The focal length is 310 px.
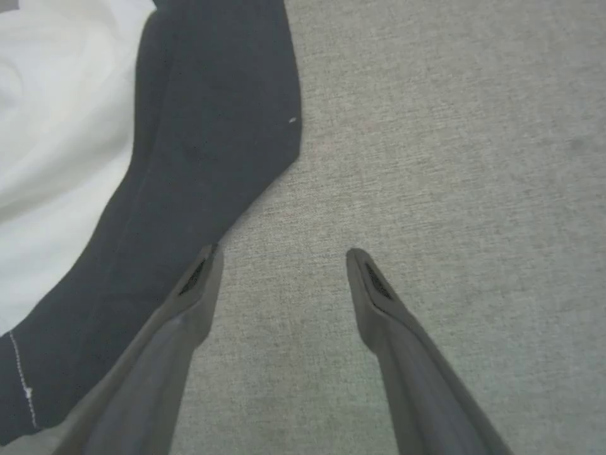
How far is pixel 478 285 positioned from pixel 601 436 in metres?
0.072

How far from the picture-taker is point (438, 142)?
15.0cm

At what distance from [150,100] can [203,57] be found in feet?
0.114

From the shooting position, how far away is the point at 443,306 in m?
0.136

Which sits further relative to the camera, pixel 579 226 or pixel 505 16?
pixel 505 16

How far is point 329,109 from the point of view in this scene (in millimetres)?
157

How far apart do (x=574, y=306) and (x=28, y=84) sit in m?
0.272

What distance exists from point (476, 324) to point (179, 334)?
11.9 centimetres

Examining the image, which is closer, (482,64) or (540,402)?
(540,402)

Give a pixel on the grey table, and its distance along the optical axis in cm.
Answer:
[468, 158], 14.8 cm

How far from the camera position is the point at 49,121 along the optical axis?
5.51 inches

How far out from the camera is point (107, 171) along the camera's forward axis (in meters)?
0.143

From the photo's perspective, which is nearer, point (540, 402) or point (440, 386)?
point (440, 386)

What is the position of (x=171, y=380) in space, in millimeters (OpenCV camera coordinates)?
(-29, 34, 66)

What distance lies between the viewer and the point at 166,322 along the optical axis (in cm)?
7.2

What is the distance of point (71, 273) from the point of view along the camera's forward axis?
132 millimetres

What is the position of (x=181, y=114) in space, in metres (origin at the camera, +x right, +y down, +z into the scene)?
(-0.059, -0.055, 0.145)

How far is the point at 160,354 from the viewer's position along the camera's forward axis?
0.066 meters
